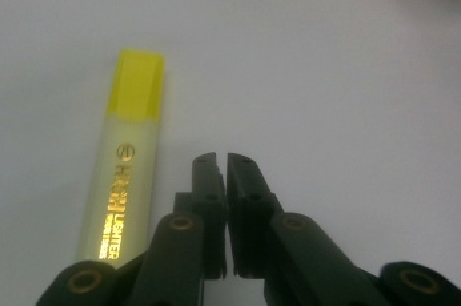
If the robot grabbed at the view's centre and missed the yellow cap at (139,73), on which side of the yellow cap at (139,73) did that attempt land, right or left? right
With x growing to the right, is centre_x minus the yellow cap at (139,73)'s x greater than zero? yes
